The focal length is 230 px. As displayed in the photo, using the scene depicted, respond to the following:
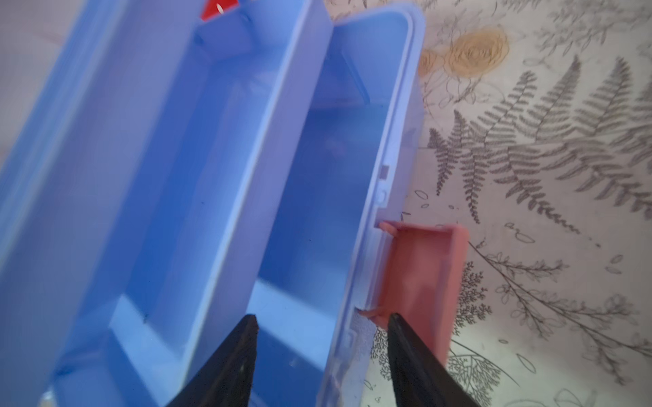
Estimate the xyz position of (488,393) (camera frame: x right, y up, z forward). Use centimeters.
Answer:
(8.7, -9.6, 12.0)

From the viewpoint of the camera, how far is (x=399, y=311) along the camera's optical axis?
98 mm

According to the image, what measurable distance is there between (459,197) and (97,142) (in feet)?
0.612

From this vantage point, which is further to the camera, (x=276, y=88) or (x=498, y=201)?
(x=498, y=201)

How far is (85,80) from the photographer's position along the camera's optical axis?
0.262 ft

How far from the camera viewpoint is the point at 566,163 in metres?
0.129

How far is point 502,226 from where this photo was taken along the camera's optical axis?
0.445ft

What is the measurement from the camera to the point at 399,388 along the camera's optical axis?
0.082 metres

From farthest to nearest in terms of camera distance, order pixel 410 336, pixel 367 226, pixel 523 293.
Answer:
pixel 523 293
pixel 367 226
pixel 410 336

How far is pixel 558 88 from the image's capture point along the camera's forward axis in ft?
0.458

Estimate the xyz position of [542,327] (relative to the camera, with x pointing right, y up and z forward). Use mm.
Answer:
(113, -62, 117)

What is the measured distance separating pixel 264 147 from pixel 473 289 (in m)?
0.140

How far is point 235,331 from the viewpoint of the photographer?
3.18 inches

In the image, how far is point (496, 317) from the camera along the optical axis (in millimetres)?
127

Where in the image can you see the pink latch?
(423, 268)

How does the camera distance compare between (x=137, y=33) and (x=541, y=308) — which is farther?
(x=541, y=308)

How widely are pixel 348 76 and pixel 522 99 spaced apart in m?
0.116

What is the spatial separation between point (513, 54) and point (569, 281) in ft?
0.458
